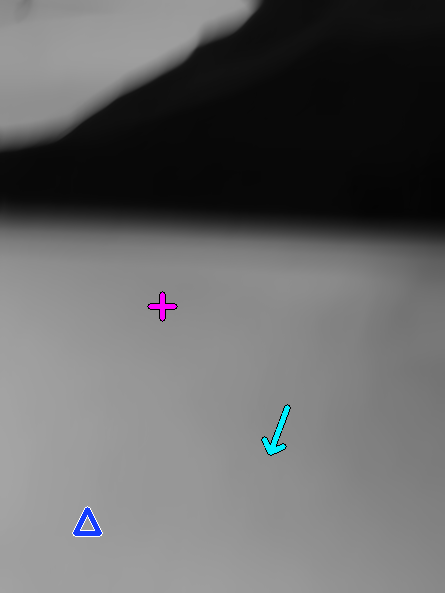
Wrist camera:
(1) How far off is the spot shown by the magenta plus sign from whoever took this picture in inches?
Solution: 7.0 inches
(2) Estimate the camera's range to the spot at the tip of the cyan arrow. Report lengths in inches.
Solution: 4.9 inches
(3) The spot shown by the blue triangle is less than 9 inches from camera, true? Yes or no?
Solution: yes
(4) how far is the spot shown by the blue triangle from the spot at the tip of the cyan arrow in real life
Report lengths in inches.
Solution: 1.6 inches
